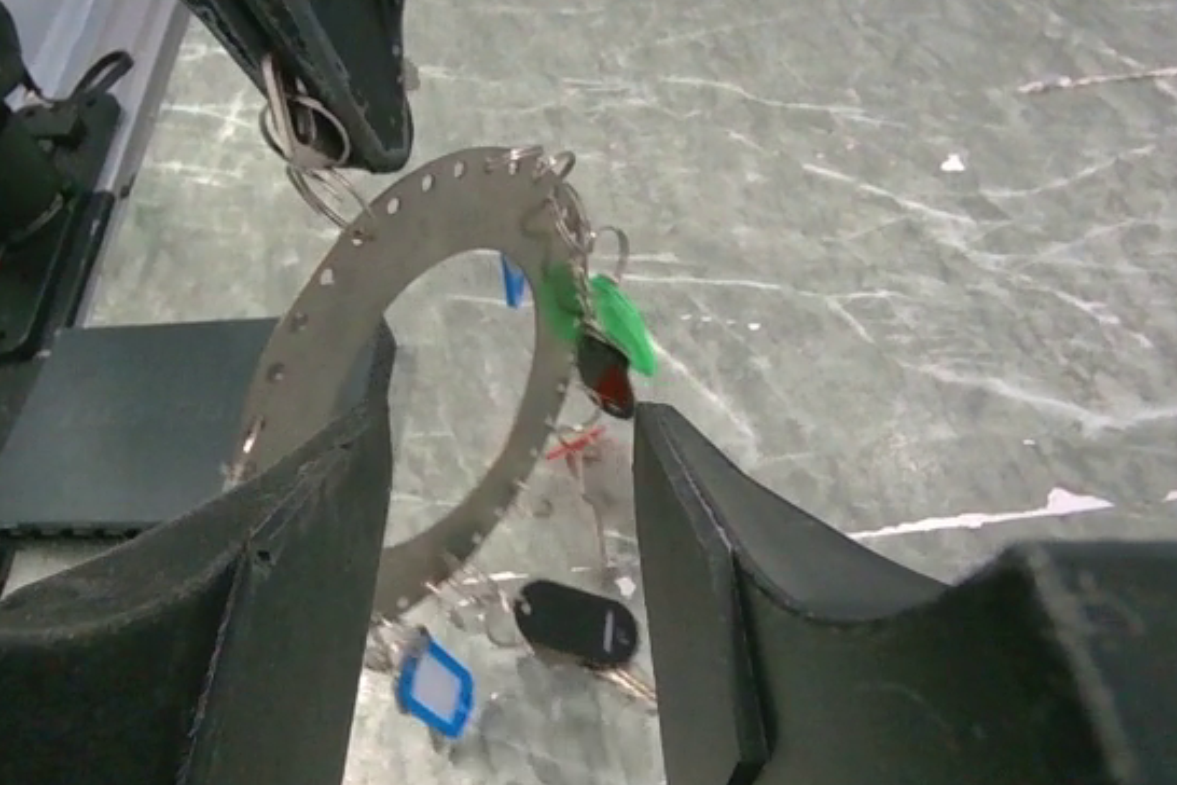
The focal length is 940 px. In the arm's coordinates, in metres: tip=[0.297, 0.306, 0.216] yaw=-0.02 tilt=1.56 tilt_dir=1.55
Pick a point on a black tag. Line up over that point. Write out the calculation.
Black tag: pixel (580, 626)
Going straight down, the gripper lands at: (616, 764)
Error right in the picture ≈ -0.010 m
Error up in the picture ≈ 0.042 m
Picture right, in the arm's axes = (cos(yaw), sin(yaw)) = (cos(-0.02), sin(-0.02)) = (1.000, -0.020)
Picture up, in the arm's axes = (-sin(yaw), cos(yaw)) = (0.020, 1.000)
Move = error right * picture right + error up * picture up = -0.010 * (1.000, -0.020) + 0.042 * (0.020, 1.000) = (-0.009, 0.042) m
Target = tip + move = (0.297, 0.306) + (-0.009, 0.042) = (0.288, 0.348) m
Length of the move = sqrt((-0.009)^2 + 0.042^2) = 0.043 m
Lined up before moving (within 0.02 m)? 0.043 >= 0.02, so no
